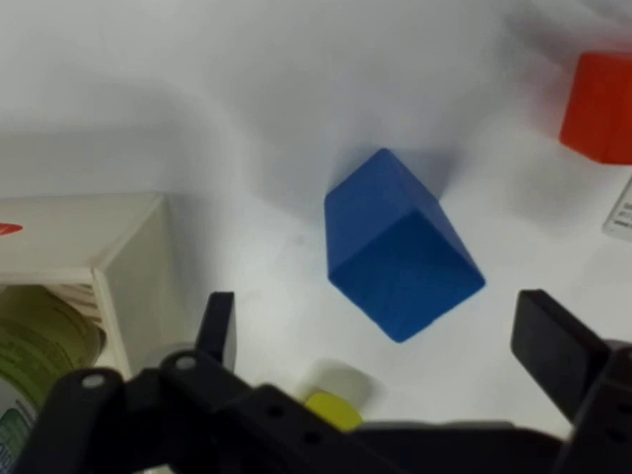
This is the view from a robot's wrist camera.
Query: How far away from the viewer does the pale wooden box at (54, 256) sit, in centimetres? Answer in a sentence.
Result: In camera coordinates, the pale wooden box at (54, 256) has a depth of 14.8 cm.
Query: Say whether pixel (198, 236) sits closer to the lens than the blue block at (402, 272) does. (Y/N)
Result: N.
Query: Could you check which is nearer to the camera, pixel (225, 178) or pixel (71, 278)? Answer in a sentence.
Result: Between pixel (225, 178) and pixel (71, 278), the one more in the foreground is pixel (71, 278).
Query: Is pixel (215, 110) farther from the camera than pixel (188, 318), or is it the other way around? Answer in a sentence.
Result: Of pixel (215, 110) and pixel (188, 318), the more distant from the viewpoint is pixel (188, 318).
Query: Taking depth into account, what's the distance between the blue block at (402, 272) and the pale wooden box at (54, 256), in centimetres? Answer in a sentence.
Result: The distance from the blue block at (402, 272) to the pale wooden box at (54, 256) is 10.0 cm.
Query: Let me know whether pixel (344, 104) is farther from the camera than 30 cm. (Y/N)
Result: N.
Query: Could you tell me how far apart pixel (188, 318) and pixel (198, 236) really are, in centimetres? Answer in a sentence.
Result: In the real scene, pixel (188, 318) and pixel (198, 236) are separated by 4.0 cm, point to point.
Query: Checking: how far is pixel (71, 278) from pixel (225, 178), in centimetres? Tell me briefly.
Result: The distance separating pixel (71, 278) and pixel (225, 178) is roughly 7.0 cm.
